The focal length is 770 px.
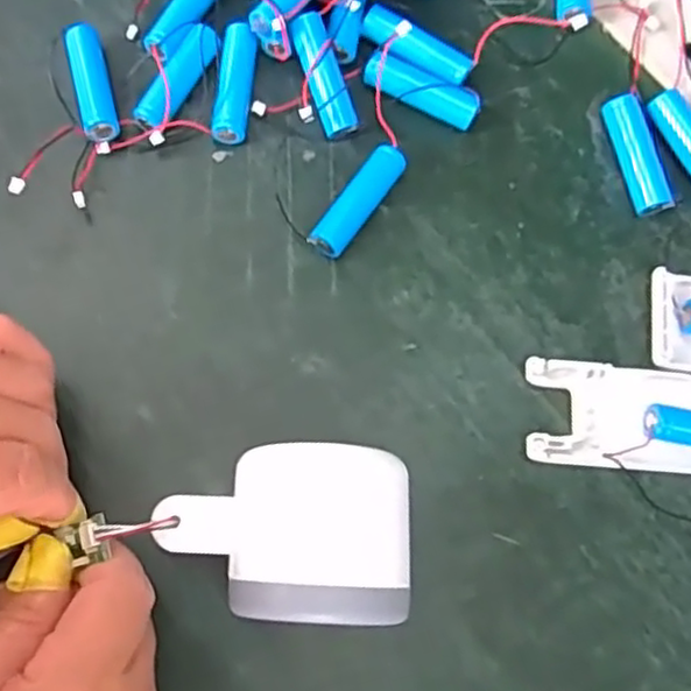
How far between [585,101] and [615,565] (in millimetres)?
195

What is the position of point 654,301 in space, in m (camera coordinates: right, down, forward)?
(0.122, -0.018, 0.322)

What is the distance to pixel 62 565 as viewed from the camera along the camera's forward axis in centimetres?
23.8

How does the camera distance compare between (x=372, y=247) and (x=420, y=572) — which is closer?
(x=420, y=572)

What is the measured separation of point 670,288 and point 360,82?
152mm

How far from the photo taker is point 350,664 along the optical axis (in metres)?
0.28

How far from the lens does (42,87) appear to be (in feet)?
1.05

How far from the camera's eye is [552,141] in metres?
0.34

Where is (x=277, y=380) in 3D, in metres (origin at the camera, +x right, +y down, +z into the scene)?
(-0.027, 0.014, 0.303)

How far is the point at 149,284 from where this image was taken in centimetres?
30.7

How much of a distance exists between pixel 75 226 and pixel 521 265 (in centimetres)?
18.4

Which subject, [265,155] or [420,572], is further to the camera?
[265,155]

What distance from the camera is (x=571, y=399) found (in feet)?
1.03

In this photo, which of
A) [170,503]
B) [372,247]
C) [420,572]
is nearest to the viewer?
[170,503]

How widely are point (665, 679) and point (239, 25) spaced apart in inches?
11.98

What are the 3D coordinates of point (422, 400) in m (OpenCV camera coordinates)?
(0.030, 0.022, 0.308)

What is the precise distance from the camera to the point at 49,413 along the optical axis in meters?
0.24

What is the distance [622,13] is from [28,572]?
334 millimetres

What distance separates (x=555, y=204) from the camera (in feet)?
1.11

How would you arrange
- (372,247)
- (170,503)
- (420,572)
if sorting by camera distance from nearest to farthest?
(170,503)
(420,572)
(372,247)

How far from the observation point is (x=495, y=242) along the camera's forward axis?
1.082ft

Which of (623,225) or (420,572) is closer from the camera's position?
(420,572)

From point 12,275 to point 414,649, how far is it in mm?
212
